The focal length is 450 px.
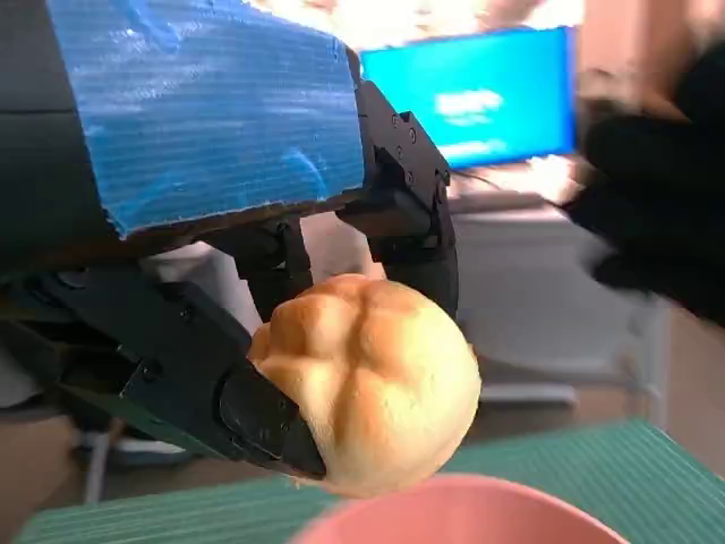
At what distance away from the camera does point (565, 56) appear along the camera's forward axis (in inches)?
45.84

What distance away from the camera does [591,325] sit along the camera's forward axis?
1008 mm

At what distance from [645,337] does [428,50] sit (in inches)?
34.67

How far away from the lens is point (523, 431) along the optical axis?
1498mm

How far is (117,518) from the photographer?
0.382 meters

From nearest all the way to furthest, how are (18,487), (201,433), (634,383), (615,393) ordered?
1. (201,433)
2. (634,383)
3. (18,487)
4. (615,393)

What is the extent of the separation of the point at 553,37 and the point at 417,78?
0.368 m

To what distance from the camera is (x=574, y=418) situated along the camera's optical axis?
1.533 m

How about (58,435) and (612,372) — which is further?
(58,435)

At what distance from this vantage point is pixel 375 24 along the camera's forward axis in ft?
6.346

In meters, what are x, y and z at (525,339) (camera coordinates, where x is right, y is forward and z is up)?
(0.393, 1.063, -0.155)

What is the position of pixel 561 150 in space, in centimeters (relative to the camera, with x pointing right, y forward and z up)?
(55.8, 123.1, 34.7)

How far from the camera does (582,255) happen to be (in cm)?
96.5

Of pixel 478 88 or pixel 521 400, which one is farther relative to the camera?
pixel 521 400

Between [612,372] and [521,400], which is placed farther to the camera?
[521,400]

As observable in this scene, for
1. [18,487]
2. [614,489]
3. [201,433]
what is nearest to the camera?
[201,433]

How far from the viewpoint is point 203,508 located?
0.385 metres

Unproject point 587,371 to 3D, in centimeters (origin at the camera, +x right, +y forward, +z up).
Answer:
(53.5, 104.3, -22.8)

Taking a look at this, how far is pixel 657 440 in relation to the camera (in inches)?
16.11

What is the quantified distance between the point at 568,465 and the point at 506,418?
4.160ft

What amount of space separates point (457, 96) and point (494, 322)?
608 mm

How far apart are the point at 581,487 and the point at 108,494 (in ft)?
4.496

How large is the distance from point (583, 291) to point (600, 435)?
0.638m
